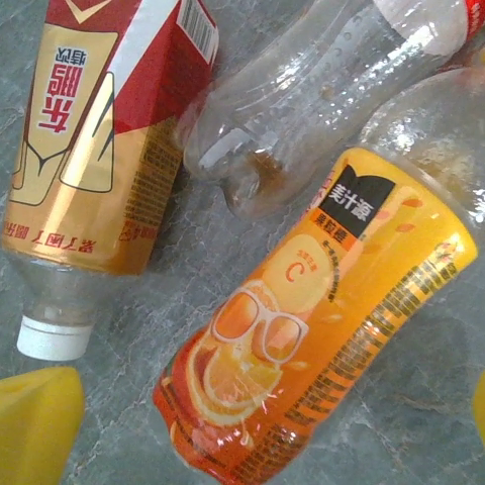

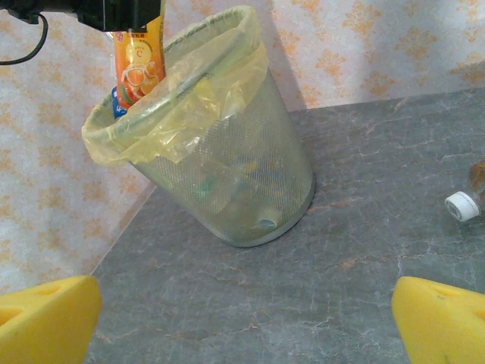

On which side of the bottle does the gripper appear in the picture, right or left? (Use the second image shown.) left
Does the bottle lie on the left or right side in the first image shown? right
